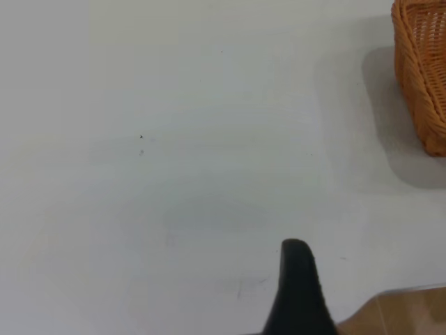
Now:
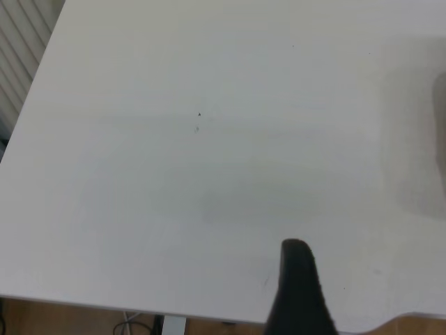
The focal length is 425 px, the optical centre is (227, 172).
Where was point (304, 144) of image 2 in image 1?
[251, 147]
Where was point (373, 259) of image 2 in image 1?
[339, 246]
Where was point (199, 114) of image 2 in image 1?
[141, 136]
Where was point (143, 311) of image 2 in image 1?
out of view
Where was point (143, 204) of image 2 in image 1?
[100, 240]
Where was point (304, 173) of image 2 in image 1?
[256, 175]
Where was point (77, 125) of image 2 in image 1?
[13, 173]
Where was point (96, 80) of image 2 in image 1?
[26, 121]
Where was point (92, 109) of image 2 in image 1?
[27, 152]
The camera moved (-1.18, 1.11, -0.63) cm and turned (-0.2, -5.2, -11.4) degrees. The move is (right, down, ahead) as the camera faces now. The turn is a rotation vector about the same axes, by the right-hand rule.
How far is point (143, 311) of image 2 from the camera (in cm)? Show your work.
Same point in image 1: out of view, so can't triangulate
Depth ≈ 40.5 cm
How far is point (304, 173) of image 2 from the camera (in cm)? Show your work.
Same point in image 1: (256, 175)
Lens distortion: small
Corrected for the turn = (256, 175) rotated by (0.2, 5.2, 11.4) degrees = (294, 183)
Parallax in x = 294 − 304 = -10 px
Pixels from centre = 294 − 227 = 67 px
Depth = (focal length × move right − pixels from centre × move ahead) / parallax = (425 × (-1.18) − 67 × (-0.63)) / (-10) = (-501.5 − (-42.21)) / (-10) = -459.29 / (-10) = 45.9 cm
